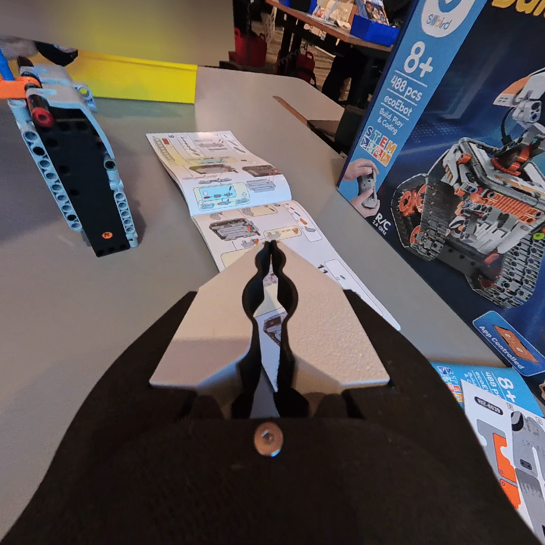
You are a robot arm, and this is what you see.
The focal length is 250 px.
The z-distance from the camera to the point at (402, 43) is 22.2 centimeters.
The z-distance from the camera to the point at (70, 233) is 21.2 centimeters.
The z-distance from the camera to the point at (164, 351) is 7.4 centimeters.
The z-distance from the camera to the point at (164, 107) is 39.7 centimeters.
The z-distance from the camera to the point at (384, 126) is 26.0 centimeters.
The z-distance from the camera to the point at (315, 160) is 39.1 centimeters.
